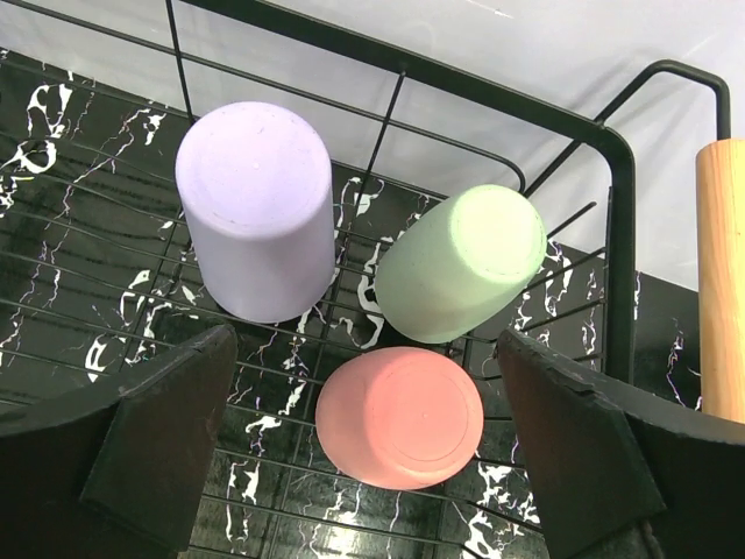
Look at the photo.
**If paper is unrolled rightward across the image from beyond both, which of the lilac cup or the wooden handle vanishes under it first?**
the lilac cup

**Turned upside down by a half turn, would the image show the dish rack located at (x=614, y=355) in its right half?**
no

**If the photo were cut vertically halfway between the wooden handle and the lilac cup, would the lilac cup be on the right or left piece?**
left

